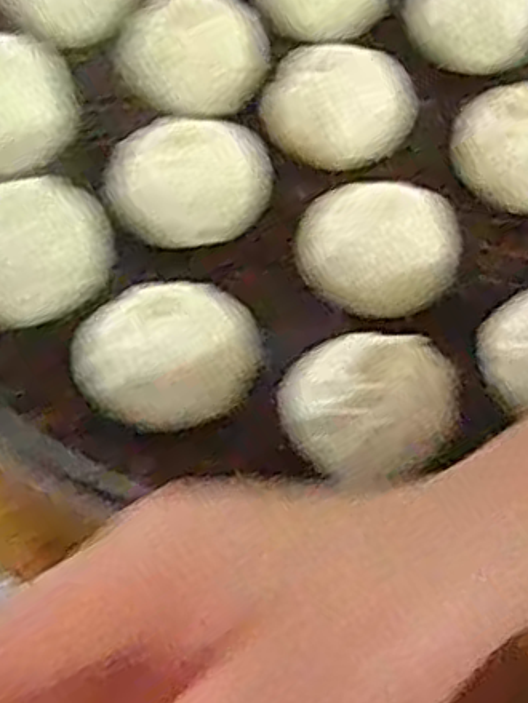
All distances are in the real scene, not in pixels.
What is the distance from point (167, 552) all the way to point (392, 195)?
0.927 ft

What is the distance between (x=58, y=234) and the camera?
1.511 feet

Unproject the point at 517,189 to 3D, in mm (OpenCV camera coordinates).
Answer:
(128, -82, 485)

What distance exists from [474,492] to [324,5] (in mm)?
385

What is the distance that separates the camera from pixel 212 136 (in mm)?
486

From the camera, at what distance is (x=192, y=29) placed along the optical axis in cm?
53.8

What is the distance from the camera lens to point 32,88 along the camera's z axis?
0.500 metres

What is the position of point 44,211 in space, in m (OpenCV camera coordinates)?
(-0.097, -0.063, 0.457)

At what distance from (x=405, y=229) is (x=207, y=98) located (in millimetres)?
156

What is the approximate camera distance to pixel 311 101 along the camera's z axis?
50.1cm

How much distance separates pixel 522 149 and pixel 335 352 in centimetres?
16.0

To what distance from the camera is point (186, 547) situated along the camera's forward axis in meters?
0.211

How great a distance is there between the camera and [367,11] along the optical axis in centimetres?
54.7

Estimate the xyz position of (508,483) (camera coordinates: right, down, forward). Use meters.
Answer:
(0.062, 0.033, 0.243)

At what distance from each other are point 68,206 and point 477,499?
0.924 feet

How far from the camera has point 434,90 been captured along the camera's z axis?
1.856 ft

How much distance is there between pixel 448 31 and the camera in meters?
0.543
